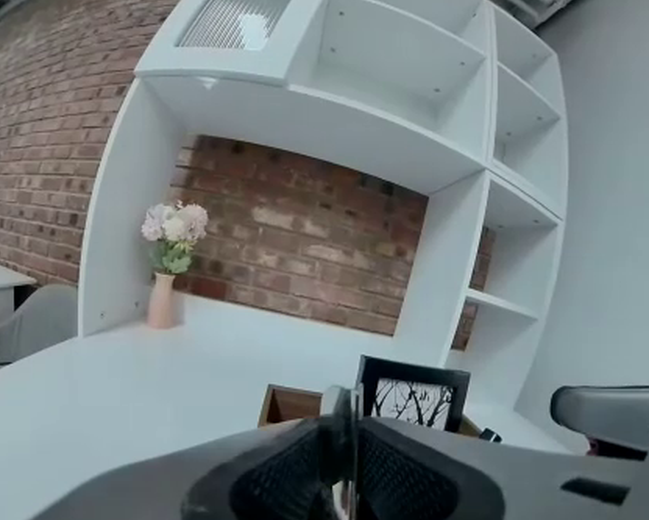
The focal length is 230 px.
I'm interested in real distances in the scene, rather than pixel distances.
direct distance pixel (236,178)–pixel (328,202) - 10.7 in
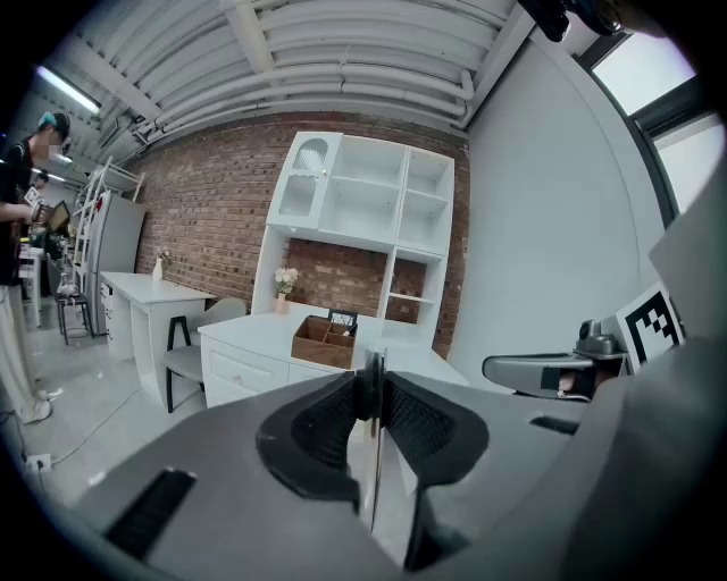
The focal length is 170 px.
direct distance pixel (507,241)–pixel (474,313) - 19.6 in
